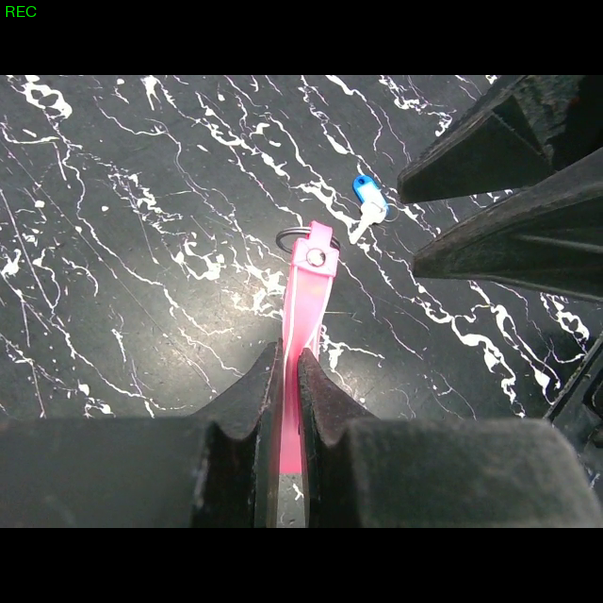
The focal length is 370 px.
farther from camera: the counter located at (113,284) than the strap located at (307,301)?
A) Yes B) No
A
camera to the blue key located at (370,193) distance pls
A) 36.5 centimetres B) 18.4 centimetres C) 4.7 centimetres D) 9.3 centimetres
A
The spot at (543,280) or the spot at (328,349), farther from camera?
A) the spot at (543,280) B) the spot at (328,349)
B
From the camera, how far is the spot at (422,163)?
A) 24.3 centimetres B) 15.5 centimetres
B
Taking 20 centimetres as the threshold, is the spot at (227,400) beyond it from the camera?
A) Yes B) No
B
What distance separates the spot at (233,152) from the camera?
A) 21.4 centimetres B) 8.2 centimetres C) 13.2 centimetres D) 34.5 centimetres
D
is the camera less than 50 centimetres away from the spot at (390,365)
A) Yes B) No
A
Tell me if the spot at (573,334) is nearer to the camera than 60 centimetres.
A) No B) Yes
B
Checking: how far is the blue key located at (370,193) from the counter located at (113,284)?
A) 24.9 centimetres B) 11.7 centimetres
A
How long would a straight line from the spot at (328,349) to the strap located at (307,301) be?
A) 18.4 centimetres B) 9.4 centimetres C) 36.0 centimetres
A
